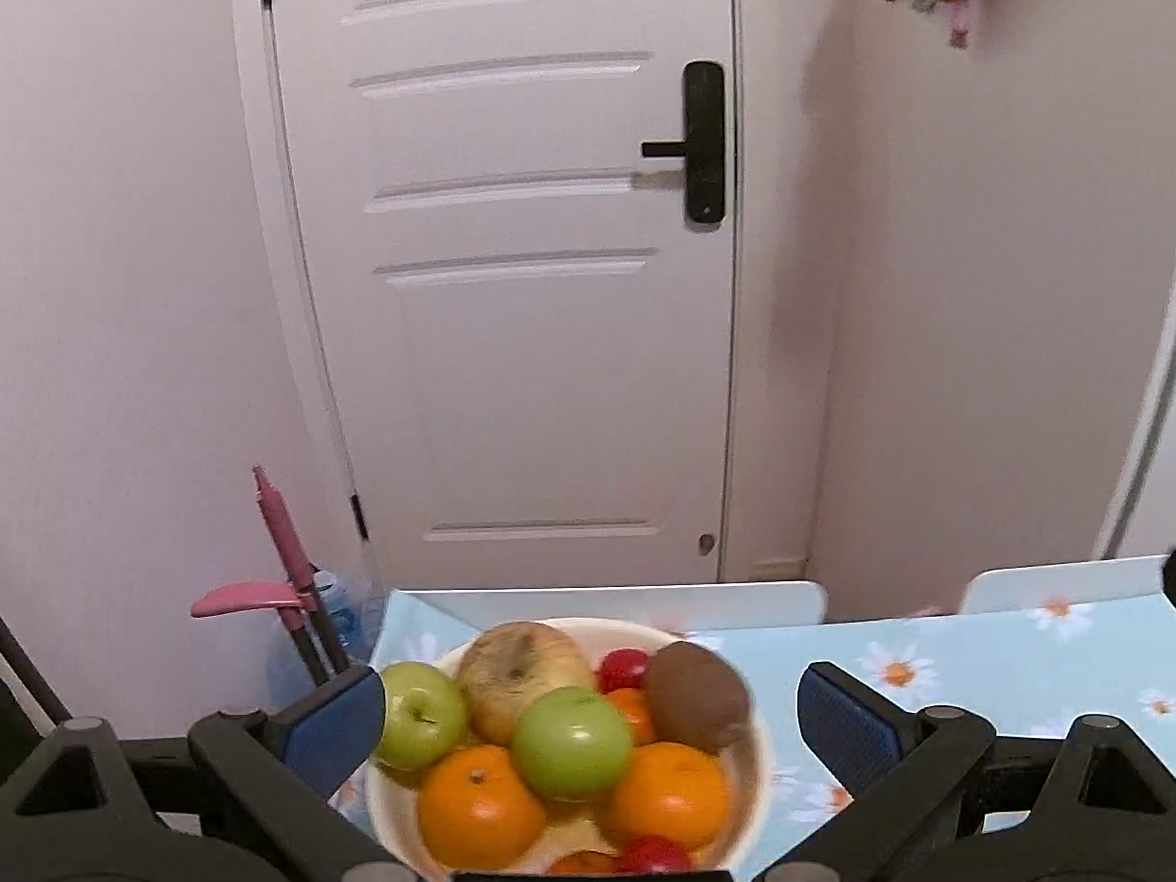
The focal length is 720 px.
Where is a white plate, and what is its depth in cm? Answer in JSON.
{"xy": [747, 763], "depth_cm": 33.7}
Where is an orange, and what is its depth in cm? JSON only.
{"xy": [480, 815], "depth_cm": 29.3}
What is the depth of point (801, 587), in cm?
43.1
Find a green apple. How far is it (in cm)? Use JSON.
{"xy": [571, 746], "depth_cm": 29.0}
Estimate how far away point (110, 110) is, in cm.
63.7
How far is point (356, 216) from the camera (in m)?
1.11
